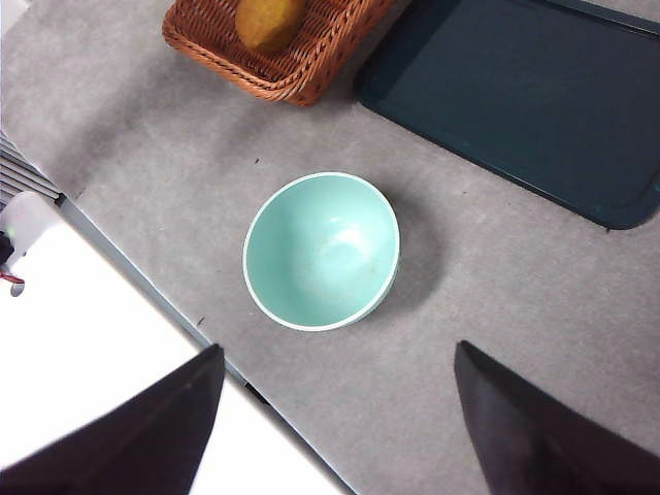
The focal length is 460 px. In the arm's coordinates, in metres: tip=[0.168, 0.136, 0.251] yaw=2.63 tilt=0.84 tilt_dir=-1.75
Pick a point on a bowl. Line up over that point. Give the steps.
Bowl: at (322, 241)
Where the gripper would land: (450, 413)
Gap right in the image ≈ -0.092 m
Gap up in the image ≈ 0.137 m
Image right, in the arm's axes = (cos(yaw), sin(yaw)) = (cos(2.63), sin(2.63)) = (-0.872, 0.490)
Image up, in the arm's axes = (-sin(yaw), cos(yaw)) = (-0.490, -0.872)
Move = gap right * image right + gap up * image up = -0.092 * (-0.872, 0.490) + 0.137 * (-0.490, -0.872) = (0.013, -0.165) m
Target = tip + move = (0.168, 0.136) + (0.013, -0.165) = (0.181, -0.029) m
Distance to move = sqrt(0.013^2 + (-0.165)^2) = 0.166 m
Lined up before the move (within 0.02 m)? 0.166 >= 0.02, so no
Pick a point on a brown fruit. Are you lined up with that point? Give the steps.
Brown fruit: at (266, 23)
Where the gripper would land: (450, 413)
Gap right in the image ≈ -0.126 m
Gap up in the image ≈ 0.333 m
Image right, in the arm's axes = (cos(yaw), sin(yaw)) = (cos(2.63), sin(2.63)) = (-0.872, 0.490)
Image up, in the arm's axes = (-sin(yaw), cos(yaw)) = (-0.490, -0.872)
Move = gap right * image right + gap up * image up = -0.126 * (-0.872, 0.490) + 0.333 * (-0.490, -0.872) = (-0.053, -0.352) m
Target = tip + move = (0.168, 0.136) + (-0.053, -0.352) = (0.115, -0.216) m
Distance to move = sqrt((-0.053)^2 + (-0.352)^2) = 0.356 m
Lined up (within 0.02 m)? 0.356 >= 0.02, so no
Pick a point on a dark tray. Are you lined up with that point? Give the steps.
Dark tray: at (539, 90)
Where the gripper would land: (450, 413)
Gap right in the image ≈ 0.094 m
Gap up in the image ≈ 0.242 m
Image right, in the arm's axes = (cos(yaw), sin(yaw)) = (cos(2.63), sin(2.63)) = (-0.872, 0.490)
Image up, in the arm's axes = (-sin(yaw), cos(yaw)) = (-0.490, -0.872)
Move = gap right * image right + gap up * image up = 0.094 * (-0.872, 0.490) + 0.242 * (-0.490, -0.872) = (-0.201, -0.165) m
Target = tip + move = (0.168, 0.136) + (-0.201, -0.165) = (-0.033, -0.029) m
Distance to move = sqrt((-0.201)^2 + (-0.165)^2) = 0.260 m
Lined up (within 0.02 m)? 0.260 >= 0.02, so no
